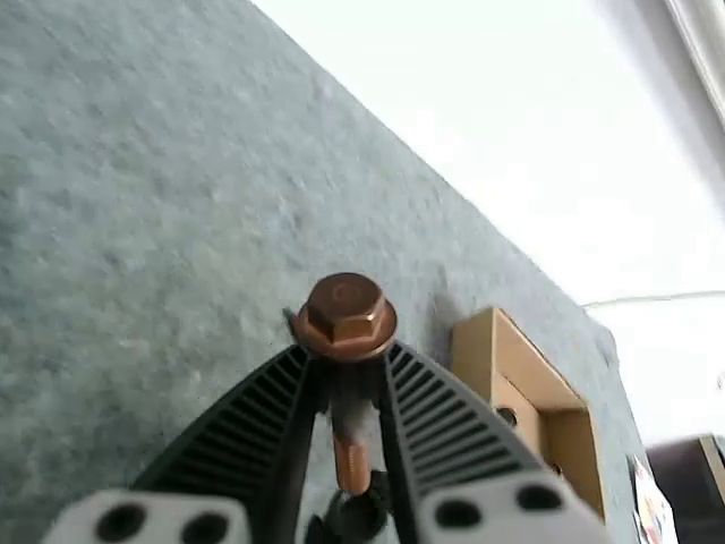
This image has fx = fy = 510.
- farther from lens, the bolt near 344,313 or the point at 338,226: point at 338,226
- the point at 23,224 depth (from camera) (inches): 8.0
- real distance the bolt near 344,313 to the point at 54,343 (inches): 5.5
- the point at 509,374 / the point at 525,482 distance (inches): 14.8
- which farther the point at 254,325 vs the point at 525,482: point at 254,325
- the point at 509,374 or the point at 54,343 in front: point at 54,343
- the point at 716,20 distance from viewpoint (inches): 15.7
